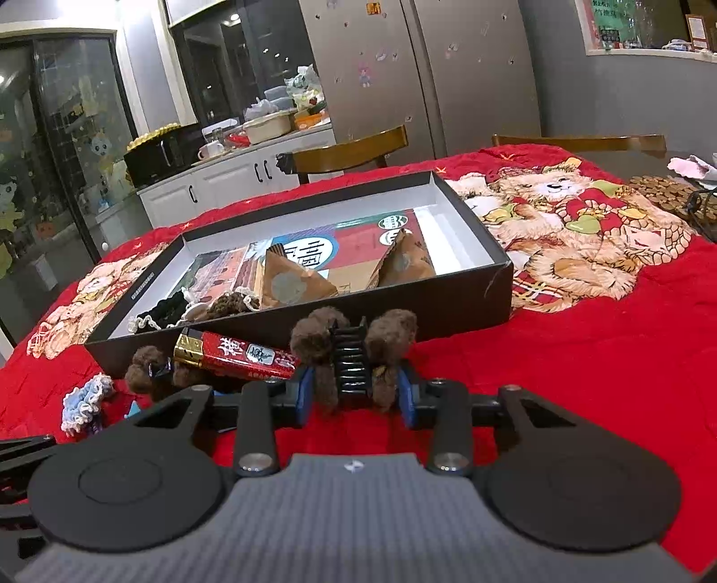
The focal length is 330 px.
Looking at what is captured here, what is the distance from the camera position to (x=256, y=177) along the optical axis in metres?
1.74

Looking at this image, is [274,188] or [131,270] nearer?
[131,270]

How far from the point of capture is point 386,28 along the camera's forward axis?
1.03 meters

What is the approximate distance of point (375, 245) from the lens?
0.30 meters

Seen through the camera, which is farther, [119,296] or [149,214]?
[149,214]

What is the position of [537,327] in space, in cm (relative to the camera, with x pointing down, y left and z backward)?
(2.5, -10.7, -17.4)

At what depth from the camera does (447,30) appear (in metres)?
1.02

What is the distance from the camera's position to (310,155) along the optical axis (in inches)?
42.88

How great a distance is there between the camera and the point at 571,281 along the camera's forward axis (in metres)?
0.20

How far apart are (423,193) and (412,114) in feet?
3.51

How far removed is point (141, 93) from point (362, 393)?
267.5 cm

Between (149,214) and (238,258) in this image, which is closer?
(238,258)

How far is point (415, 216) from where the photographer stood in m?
0.33

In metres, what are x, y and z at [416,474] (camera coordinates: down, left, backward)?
(0.034, -0.011, -0.053)

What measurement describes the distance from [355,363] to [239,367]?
0.08m

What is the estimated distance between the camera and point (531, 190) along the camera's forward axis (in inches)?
13.21

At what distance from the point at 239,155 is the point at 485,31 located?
4.563 feet
